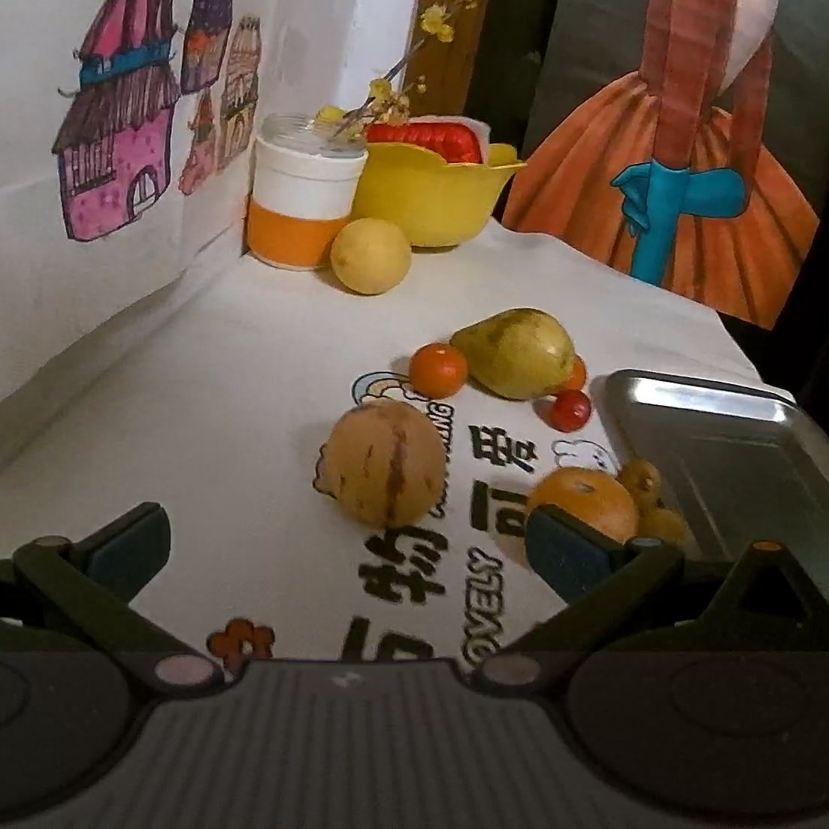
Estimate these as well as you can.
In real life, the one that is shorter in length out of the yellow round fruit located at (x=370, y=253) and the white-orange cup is the yellow round fruit.
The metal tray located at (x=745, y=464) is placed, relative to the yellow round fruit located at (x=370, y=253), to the right in this shot.
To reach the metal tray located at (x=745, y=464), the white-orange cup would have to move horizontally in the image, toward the right.
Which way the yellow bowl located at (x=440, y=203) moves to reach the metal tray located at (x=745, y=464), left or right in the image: right.
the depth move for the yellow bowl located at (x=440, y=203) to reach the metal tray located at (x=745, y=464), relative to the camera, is closer
